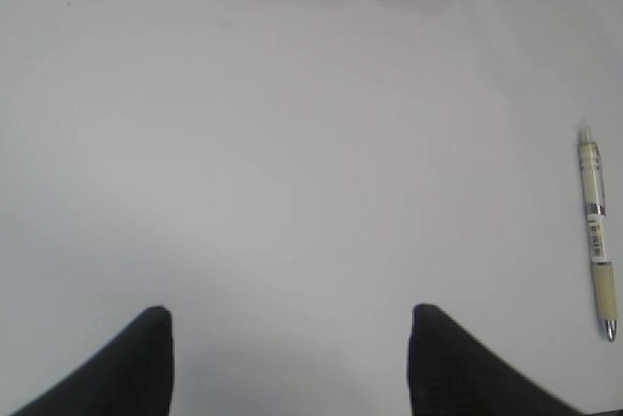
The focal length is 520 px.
TCP to the pen located at (588, 150) along tool axis (centimetres):
24.5
the pen located at (588, 150) sideways distance from gripper (centimetres):
right: 20.2
